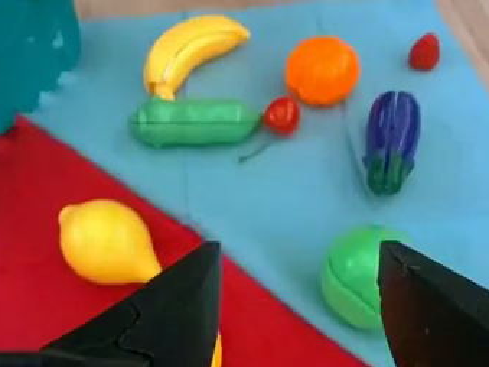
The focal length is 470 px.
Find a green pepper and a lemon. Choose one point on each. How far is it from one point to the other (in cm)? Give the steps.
Green pepper: pixel (354, 275), depth ≈ 22.1 cm
Lemon: pixel (108, 240), depth ≈ 24.0 cm
Gap across the image ≈ 12.3 cm
Depth gap = 24.0 − 22.1 = 1.9 cm
Straight-line distance = √(gap across the image² + depth gap²) = √(12.3² + 1.9²) = 12.4 cm
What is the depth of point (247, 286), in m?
0.251
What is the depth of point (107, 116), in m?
0.338
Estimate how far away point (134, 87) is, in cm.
35.7
